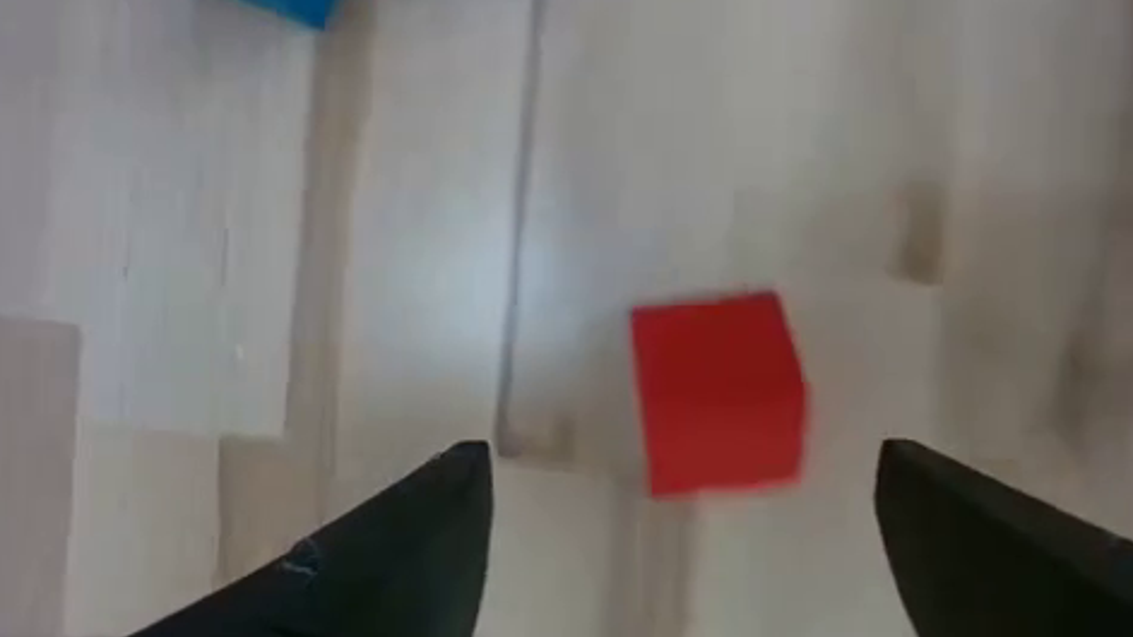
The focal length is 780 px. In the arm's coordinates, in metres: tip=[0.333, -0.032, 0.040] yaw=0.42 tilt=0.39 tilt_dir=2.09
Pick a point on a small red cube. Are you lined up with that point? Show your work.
Small red cube: pixel (715, 393)
Going straight down, the gripper lands at: (695, 452)
Error right in the picture: about 0.004 m
Error up in the picture: about 0.011 m
Picture right, in the arm's axes = (cos(yaw), sin(yaw)) = (cos(0.42), sin(0.42)) = (0.913, 0.408)
Picture up, in the arm's axes = (-sin(yaw), cos(yaw)) = (-0.408, 0.913)
Move = error right * picture right + error up * picture up = 0.004 * (0.913, 0.408) + 0.011 * (-0.408, 0.913) = (-0.001, 0.012) m
New position = tip + move = (0.333, -0.032) + (-0.001, 0.012) = (0.332, -0.020) m
Length of the move = sqrt((-0.001)^2 + 0.012^2) = 0.012 m
Lined up (within 0.02 m)? 0.012 < 0.02, so yes
